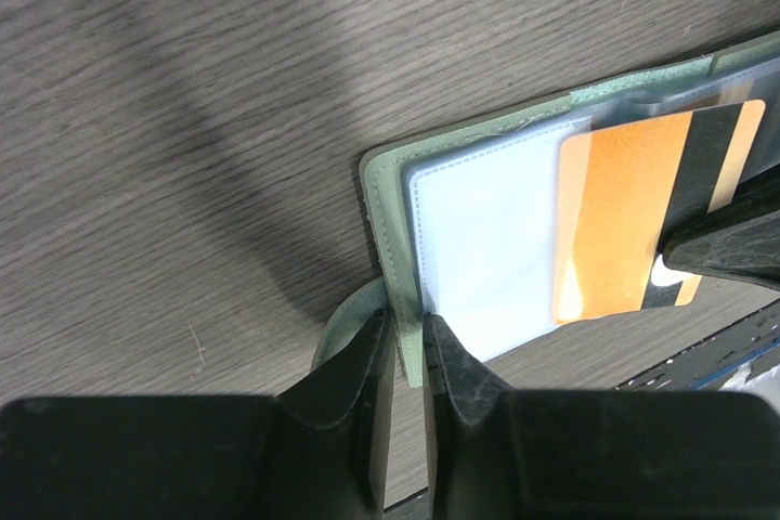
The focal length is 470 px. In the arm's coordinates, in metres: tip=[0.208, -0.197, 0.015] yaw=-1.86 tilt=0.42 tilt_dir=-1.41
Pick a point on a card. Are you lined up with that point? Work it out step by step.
Card: at (651, 170)
Going straight down, the gripper lands at: (403, 318)
Offset right in the picture ≈ 0.074 m
Offset up in the picture ≈ 0.043 m
Picture right, in the arm's axes = (cos(yaw), sin(yaw)) = (cos(-1.86), sin(-1.86)) = (-0.285, -0.958)
Picture up, in the arm's axes = (-sin(yaw), cos(yaw)) = (0.958, -0.285)
Move = offset right · picture right + offset up · picture up = 0.074 · (-0.285, -0.958) + 0.043 · (0.958, -0.285) = (0.020, -0.083) m
New position = tip + move = (0.208, -0.197) + (0.020, -0.083) = (0.228, -0.280) m
Distance to move = √(0.020² + (-0.083)²) = 0.085 m
Lined up (within 0.02 m)? 0.085 ≥ 0.02, so no
